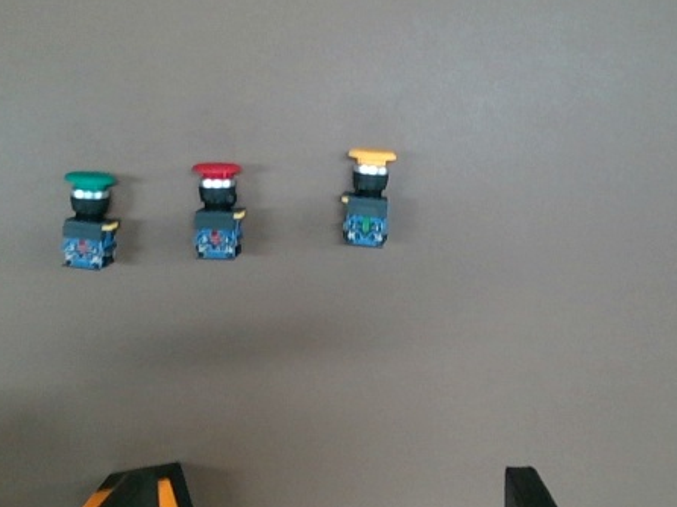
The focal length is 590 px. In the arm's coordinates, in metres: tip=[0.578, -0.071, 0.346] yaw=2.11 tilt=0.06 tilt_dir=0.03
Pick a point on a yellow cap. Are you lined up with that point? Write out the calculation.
Yellow cap: pixel (375, 157)
Where the gripper would land: (367, 263)
Gap right in the picture: about 0.009 m
Gap up in the picture: about 0.091 m
Picture right, in the arm's axes = (cos(yaw), sin(yaw)) = (cos(2.11), sin(2.11)) = (-0.513, 0.858)
Picture up, in the arm's axes = (-sin(yaw), cos(yaw)) = (-0.858, -0.513)
Move = gap right * picture right + gap up * picture up = 0.009 * (-0.513, 0.858) + 0.091 * (-0.858, -0.513) = (-0.083, -0.039) m
Goal = tip + move = (0.578, -0.071) + (-0.083, -0.039) = (0.495, -0.110) m
Length of the move = sqrt((-0.083)^2 + (-0.039)^2) = 0.092 m
Lined up (within 0.02 m)? 0.092 >= 0.02, so no
